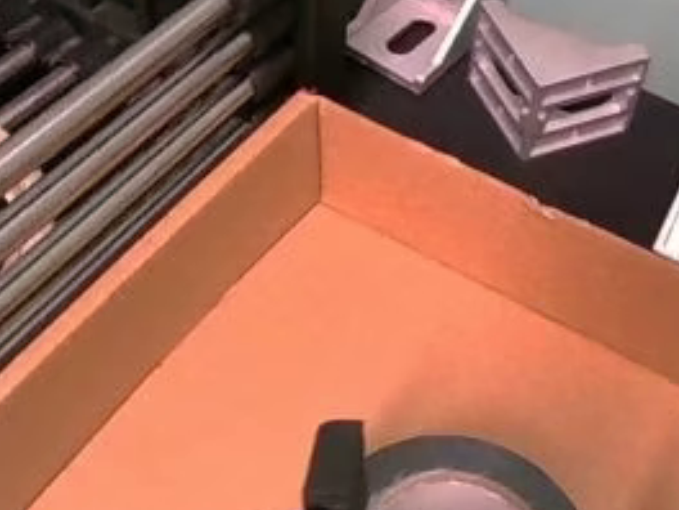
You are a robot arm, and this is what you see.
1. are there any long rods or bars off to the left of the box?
Yes, several long bars run along the left side.
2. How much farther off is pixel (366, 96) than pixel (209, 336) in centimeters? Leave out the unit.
6.1
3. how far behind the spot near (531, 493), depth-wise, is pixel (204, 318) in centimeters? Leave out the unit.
5.9
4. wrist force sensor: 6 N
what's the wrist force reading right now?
The wrist force sensor reads 6 N.
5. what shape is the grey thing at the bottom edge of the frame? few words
Round, like a ring
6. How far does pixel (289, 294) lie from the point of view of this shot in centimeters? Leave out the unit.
27.5
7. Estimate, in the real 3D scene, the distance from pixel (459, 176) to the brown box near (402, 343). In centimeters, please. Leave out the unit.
4.6
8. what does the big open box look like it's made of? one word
Cardboard
